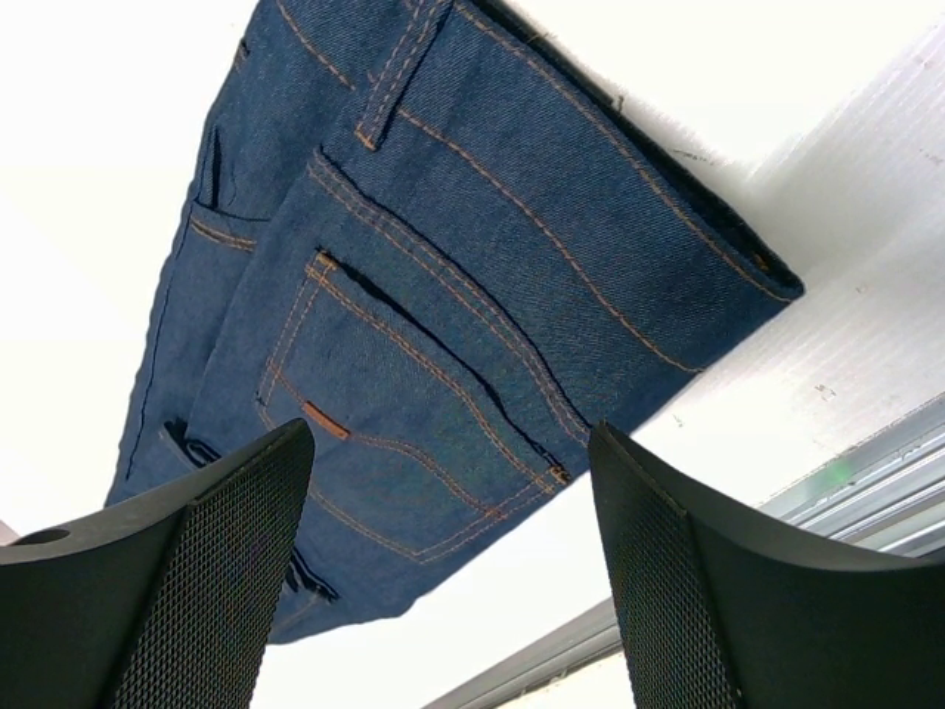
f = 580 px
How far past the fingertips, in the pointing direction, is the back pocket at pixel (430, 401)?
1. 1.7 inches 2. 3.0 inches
2
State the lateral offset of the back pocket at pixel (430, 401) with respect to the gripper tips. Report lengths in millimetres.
Left: 14 millimetres.
